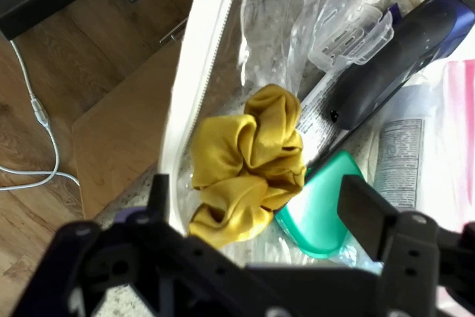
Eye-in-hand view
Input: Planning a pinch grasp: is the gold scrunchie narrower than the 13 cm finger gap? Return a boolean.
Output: true
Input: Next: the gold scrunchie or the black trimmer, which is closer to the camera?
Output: gold scrunchie
